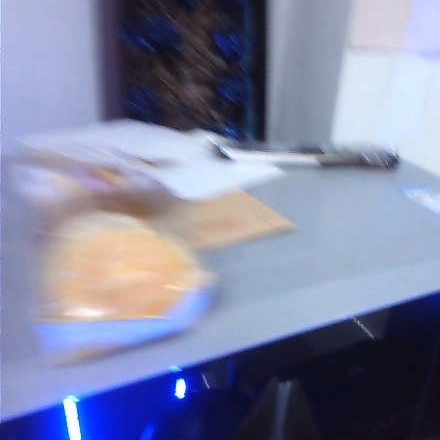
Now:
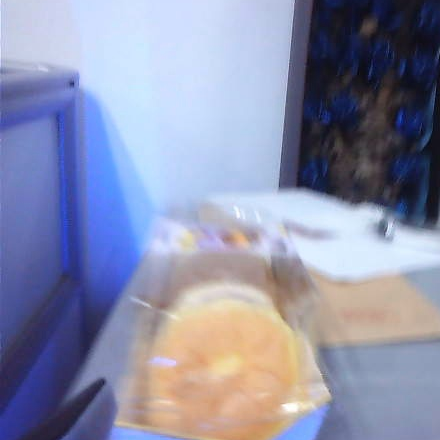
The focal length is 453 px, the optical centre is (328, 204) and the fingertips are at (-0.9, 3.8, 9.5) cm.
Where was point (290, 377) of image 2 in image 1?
[175, 273]
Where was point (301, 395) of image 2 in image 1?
[187, 283]
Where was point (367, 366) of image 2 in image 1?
[227, 259]
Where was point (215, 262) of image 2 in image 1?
[89, 198]
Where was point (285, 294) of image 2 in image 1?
[154, 217]
